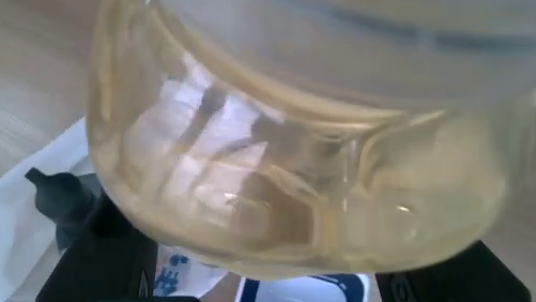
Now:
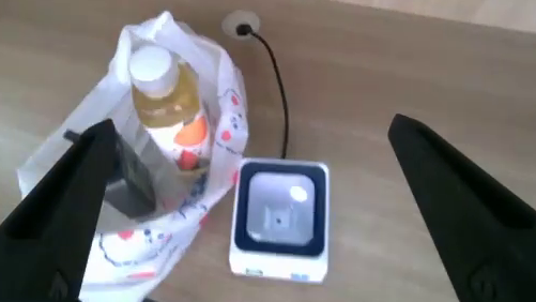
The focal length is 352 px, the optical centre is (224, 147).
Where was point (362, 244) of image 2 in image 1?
out of view
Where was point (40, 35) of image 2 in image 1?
[51, 32]
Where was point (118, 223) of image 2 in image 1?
hidden
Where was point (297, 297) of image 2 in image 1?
out of view
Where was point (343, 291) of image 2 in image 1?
out of view
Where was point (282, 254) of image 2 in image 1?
out of view
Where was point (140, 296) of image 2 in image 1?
out of view
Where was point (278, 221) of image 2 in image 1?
out of view
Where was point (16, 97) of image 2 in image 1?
[4, 98]
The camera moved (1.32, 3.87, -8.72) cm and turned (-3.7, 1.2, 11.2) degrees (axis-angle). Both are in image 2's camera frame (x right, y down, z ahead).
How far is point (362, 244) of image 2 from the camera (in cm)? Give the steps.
Same point in image 1: out of view, so can't triangulate
Estimated depth ≈ 37.3 cm
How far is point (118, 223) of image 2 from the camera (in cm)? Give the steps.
Same point in image 1: hidden, so can't triangulate
Estimated depth ≈ 38.0 cm
